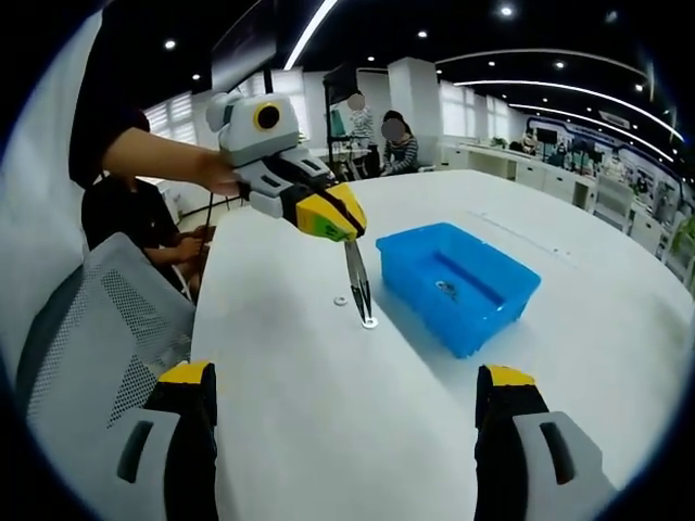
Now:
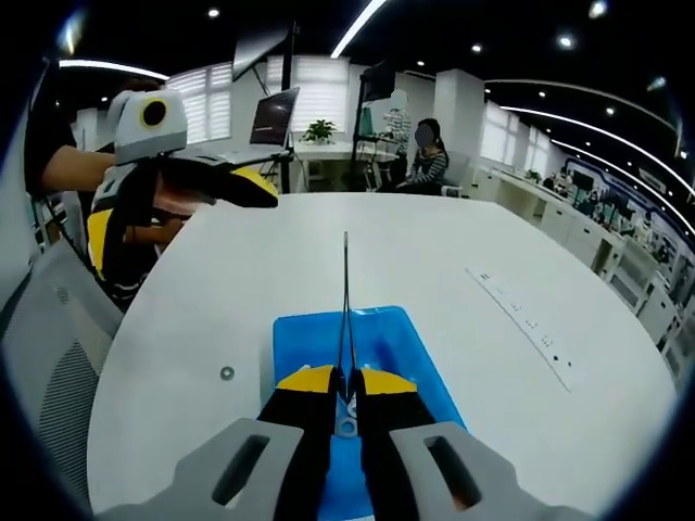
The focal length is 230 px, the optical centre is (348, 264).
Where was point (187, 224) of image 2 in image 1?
[217, 229]
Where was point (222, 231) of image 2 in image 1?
[259, 225]
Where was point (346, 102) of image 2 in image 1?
[307, 110]
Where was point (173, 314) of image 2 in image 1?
[255, 283]
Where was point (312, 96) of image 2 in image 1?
hidden
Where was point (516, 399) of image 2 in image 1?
[540, 274]
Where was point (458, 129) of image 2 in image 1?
[419, 113]
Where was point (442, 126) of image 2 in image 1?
[403, 113]
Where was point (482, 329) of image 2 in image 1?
[497, 241]
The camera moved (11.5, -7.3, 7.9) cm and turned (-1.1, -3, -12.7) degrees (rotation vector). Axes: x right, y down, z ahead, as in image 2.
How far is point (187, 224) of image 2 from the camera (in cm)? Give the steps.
Match in image 1: (217, 229)
Lens distortion: too large to triangulate
Estimated depth ~ 46.4 cm
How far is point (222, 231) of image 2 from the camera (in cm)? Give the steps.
Match in image 1: (259, 225)
Lens distortion: too large to triangulate
Estimated depth ~ 43.6 cm
